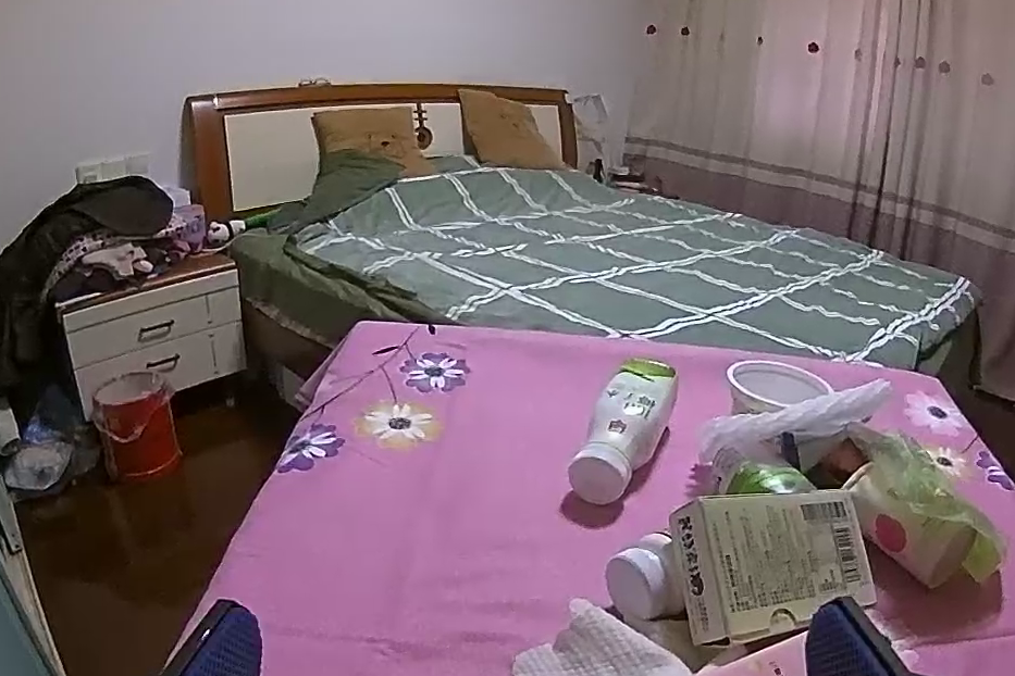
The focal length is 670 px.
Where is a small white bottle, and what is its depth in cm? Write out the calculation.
Position in the image: (644, 574)
Opposite edges: (634, 544), (651, 620)
Size in pixels = sqrt((651 - 634)**2 + (620 - 544)**2) = 78 px
Physical size ~ 4.2 cm
Distance from the camera = focal length * physical size / size in pixels = 670 * 4.2 / 78 = 36.1 cm
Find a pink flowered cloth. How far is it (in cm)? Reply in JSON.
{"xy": [422, 581], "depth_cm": 37.9}
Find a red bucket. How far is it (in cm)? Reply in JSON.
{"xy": [139, 422], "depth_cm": 164.2}
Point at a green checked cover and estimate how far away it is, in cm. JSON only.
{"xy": [617, 251], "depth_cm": 189.4}
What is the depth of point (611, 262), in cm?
177.5
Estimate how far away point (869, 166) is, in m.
2.752
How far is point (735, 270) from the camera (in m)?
1.797
